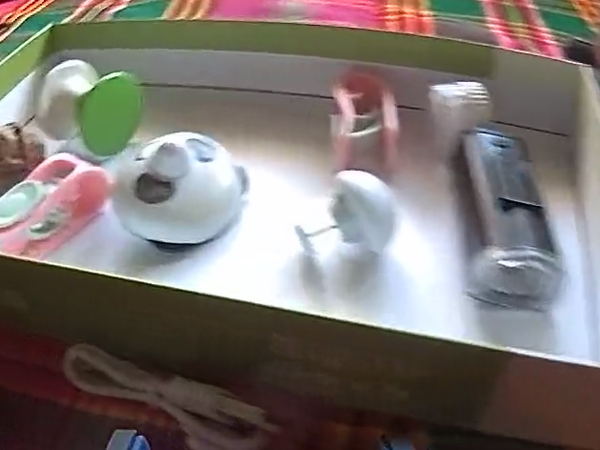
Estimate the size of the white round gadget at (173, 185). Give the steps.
Actual span: about 3.8 cm
Edges: (140, 148), (217, 235)
Span in pixels = sqrt((217 - 140)^2 + (235 - 148)^2) = 116 px
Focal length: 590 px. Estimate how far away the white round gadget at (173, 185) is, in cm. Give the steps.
Distance from the camera = focal length * actual span / span in pixels = 590 * 3.8 / 116 = 19.3 cm
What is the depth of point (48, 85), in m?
0.210
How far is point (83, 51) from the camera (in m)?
0.251
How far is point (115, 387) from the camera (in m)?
0.148
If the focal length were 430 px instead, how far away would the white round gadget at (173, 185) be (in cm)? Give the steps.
Distance from the camera = focal length * actual span / span in pixels = 430 * 3.8 / 116 = 14.1 cm
